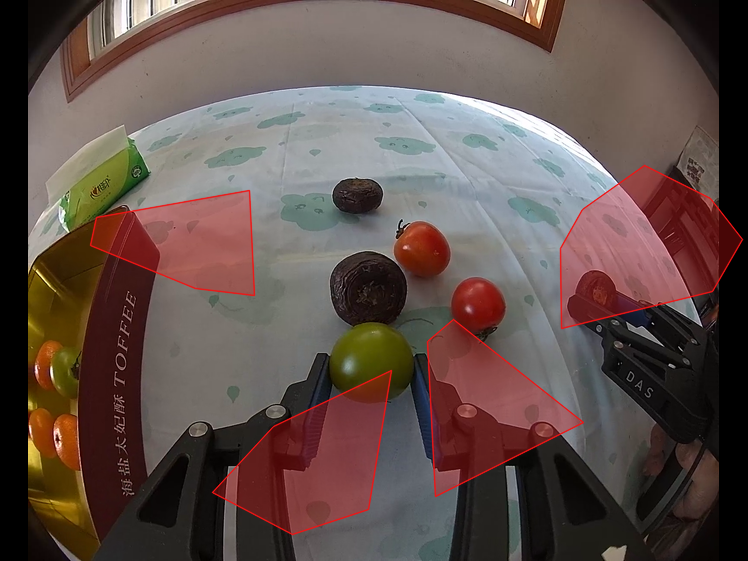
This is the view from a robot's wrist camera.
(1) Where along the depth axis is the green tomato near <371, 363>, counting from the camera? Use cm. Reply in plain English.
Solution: 10.1 cm.
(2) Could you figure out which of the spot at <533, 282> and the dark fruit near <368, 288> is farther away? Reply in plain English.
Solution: The spot at <533, 282> is farther.
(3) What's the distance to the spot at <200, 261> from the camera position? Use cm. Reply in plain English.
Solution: Somewhere near 15.9 cm.
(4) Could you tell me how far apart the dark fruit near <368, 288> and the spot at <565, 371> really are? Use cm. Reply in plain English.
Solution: They're about 14.2 cm apart.
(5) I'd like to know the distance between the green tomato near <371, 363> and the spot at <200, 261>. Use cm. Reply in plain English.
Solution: approx 14.3 cm
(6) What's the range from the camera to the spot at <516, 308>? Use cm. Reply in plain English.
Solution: Maybe 16.0 cm.
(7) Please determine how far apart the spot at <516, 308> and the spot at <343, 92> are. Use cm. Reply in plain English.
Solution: It's about 44.1 cm.
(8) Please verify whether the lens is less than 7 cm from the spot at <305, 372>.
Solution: No.
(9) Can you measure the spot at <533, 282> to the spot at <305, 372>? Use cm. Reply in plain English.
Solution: Estimated: 16.9 cm.
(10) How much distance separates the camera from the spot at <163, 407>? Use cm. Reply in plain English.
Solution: Close to 10.6 cm.
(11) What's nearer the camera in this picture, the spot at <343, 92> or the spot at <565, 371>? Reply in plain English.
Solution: Should be the spot at <565, 371>.
